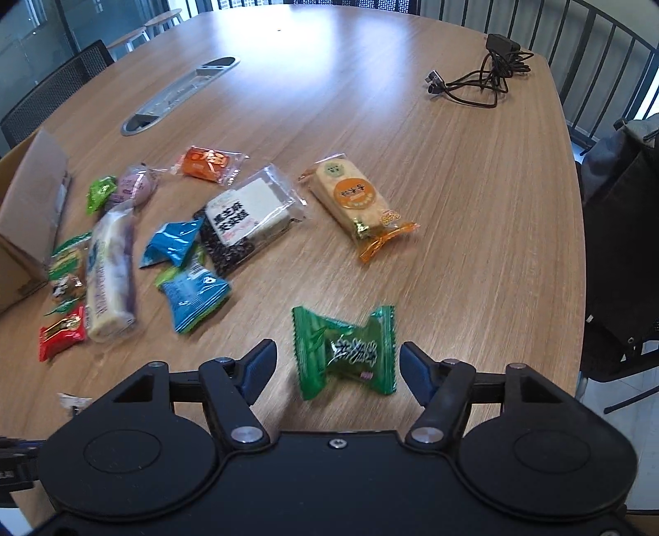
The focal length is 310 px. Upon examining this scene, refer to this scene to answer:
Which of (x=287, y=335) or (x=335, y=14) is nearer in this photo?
(x=287, y=335)

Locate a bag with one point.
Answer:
[622, 231]

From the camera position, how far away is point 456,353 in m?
0.19

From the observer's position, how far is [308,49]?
0.45m

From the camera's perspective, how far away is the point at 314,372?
6.44 inches

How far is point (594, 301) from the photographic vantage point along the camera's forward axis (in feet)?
1.23

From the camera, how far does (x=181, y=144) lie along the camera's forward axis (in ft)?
1.04

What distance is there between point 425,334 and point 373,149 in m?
0.19

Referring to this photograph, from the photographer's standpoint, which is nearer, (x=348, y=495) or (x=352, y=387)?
(x=348, y=495)

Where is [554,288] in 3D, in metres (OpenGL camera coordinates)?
(0.184, -0.013, -0.214)

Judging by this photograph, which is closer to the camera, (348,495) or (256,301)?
(348,495)

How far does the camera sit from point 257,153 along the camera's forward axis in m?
0.30

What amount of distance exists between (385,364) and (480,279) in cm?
10.5

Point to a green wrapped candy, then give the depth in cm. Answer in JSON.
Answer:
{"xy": [350, 351], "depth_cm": 16.4}

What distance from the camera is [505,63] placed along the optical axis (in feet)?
1.24

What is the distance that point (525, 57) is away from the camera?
1.517ft

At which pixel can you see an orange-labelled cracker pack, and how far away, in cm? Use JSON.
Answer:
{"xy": [350, 198], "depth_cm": 22.8}

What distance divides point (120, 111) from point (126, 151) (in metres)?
0.18

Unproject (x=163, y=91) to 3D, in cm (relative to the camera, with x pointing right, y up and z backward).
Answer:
(-30.4, 31.7, -40.7)

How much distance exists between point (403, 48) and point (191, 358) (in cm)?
57.8

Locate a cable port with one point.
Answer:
(177,95)
